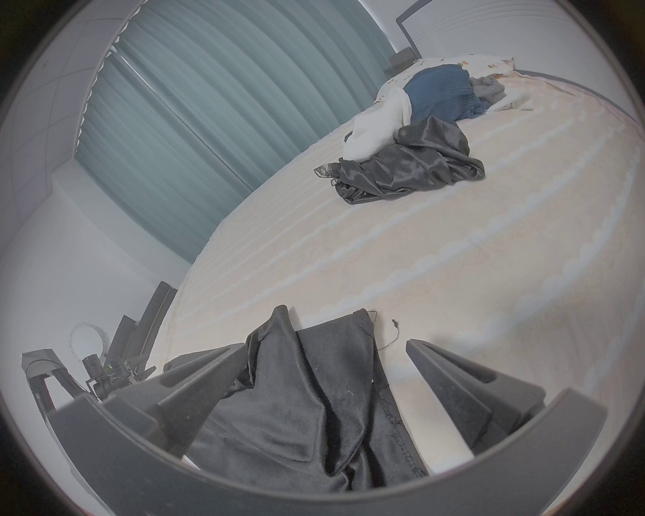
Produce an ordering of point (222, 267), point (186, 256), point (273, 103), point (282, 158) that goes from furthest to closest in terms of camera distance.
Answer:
point (186, 256), point (282, 158), point (273, 103), point (222, 267)

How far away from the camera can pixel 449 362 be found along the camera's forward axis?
5.9 cm

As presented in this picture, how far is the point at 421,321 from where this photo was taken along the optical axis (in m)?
0.12

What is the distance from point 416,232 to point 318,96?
5.000 ft

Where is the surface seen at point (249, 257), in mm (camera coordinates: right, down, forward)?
(-186, -3, 425)

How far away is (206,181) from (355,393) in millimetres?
2003

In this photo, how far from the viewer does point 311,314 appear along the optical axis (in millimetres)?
197

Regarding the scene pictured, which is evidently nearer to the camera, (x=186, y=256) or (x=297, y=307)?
(x=297, y=307)

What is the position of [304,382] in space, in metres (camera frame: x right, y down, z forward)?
(-0.017, 0.117, 0.143)

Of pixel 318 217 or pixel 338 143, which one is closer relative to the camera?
pixel 318 217

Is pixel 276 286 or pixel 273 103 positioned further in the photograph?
pixel 273 103

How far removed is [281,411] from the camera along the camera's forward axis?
13.6 cm

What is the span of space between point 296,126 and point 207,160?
2.941 ft

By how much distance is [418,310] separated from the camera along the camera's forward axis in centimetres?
13.1

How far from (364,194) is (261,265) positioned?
0.24m

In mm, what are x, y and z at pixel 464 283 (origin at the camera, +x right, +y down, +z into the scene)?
(115, 21, 118)

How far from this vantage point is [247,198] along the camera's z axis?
1270 millimetres

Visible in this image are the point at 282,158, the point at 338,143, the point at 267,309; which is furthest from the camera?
the point at 282,158

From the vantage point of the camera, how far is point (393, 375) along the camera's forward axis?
0.11m

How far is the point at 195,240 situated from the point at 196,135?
130.4 cm

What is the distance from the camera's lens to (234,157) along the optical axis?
1.35m

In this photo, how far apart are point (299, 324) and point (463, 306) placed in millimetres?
167

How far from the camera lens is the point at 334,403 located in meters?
0.12
